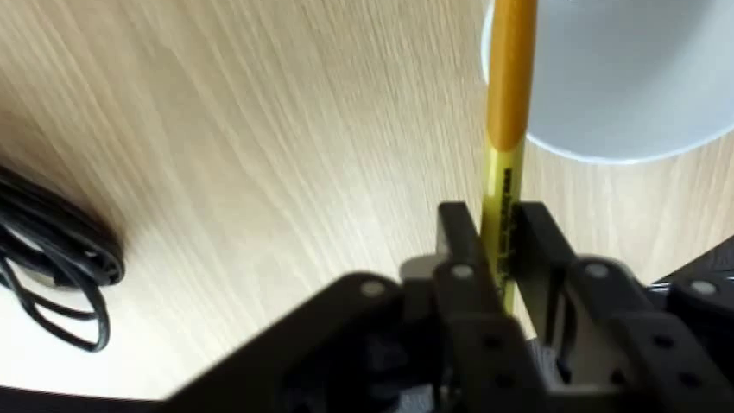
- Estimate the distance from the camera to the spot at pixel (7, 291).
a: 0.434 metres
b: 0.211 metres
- a
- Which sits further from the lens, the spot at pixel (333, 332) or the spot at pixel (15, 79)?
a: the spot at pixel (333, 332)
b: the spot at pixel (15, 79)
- b
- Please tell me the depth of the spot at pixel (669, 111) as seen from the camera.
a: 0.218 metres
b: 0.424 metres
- a
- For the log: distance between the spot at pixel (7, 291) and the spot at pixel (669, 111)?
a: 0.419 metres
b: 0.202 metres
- a
